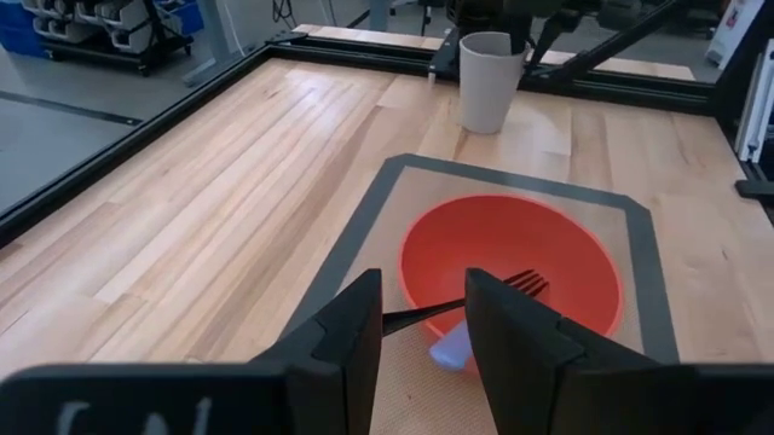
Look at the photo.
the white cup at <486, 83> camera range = 47 centimetres
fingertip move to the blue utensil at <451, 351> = 2 centimetres to the right / 7 centimetres down / 7 centimetres forward
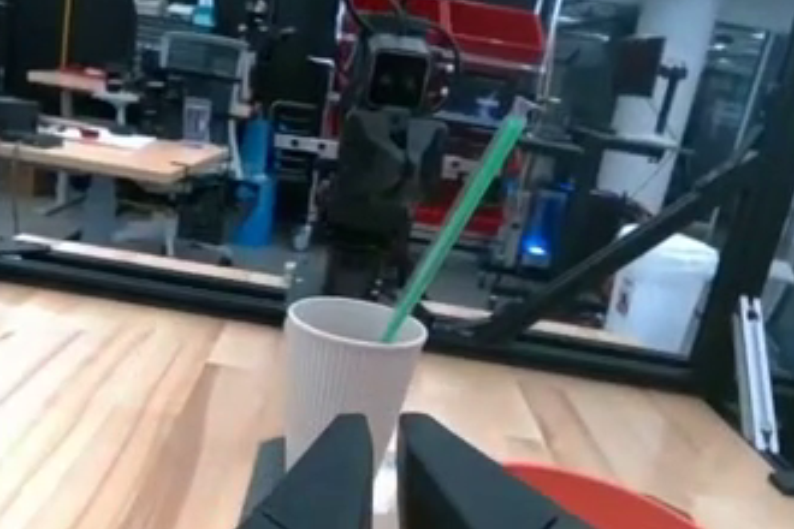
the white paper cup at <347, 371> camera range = 44 centimetres
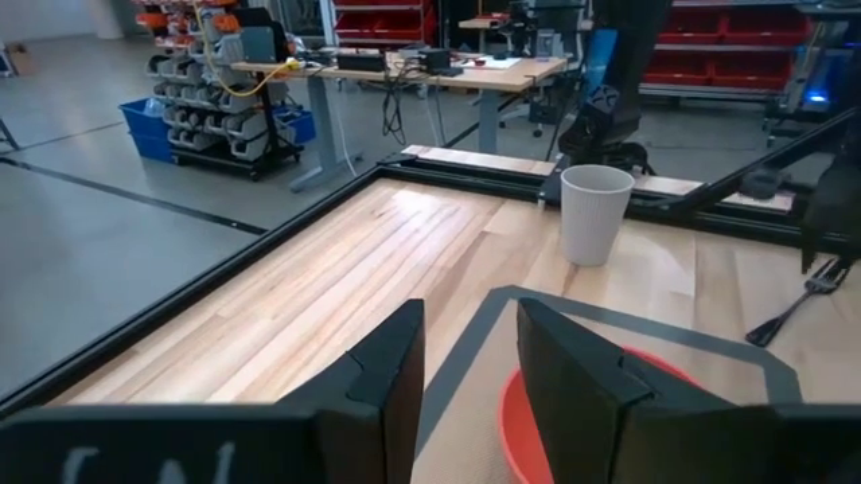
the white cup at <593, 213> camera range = 51 centimetres
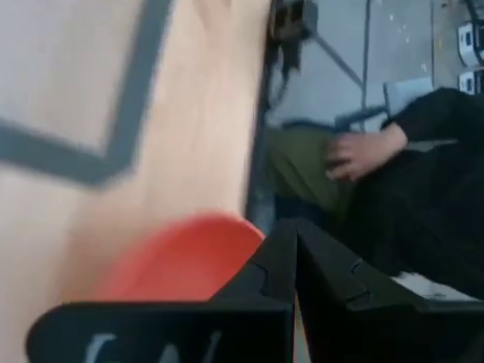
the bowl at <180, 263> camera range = 28 centimetres
